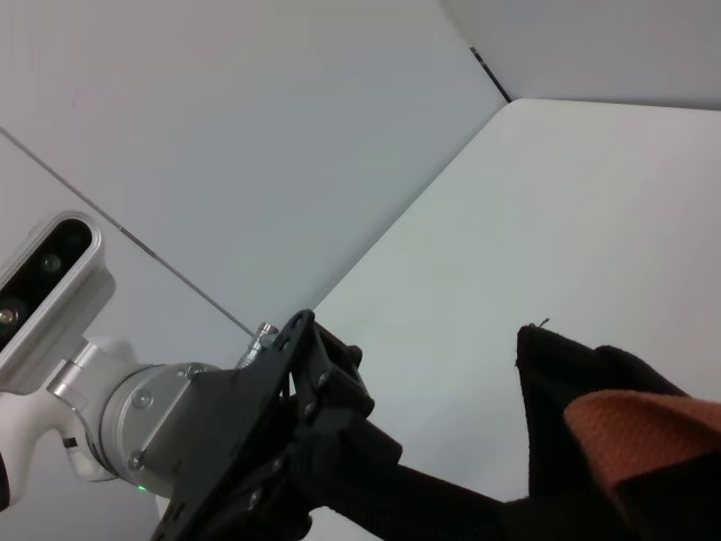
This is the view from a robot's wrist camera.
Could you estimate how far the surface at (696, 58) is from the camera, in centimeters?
52.9
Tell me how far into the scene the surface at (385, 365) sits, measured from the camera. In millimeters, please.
611
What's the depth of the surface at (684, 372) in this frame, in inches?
15.9
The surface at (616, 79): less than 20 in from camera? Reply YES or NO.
NO
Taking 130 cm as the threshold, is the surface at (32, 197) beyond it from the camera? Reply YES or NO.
NO
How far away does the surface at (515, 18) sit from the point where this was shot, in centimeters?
67.3
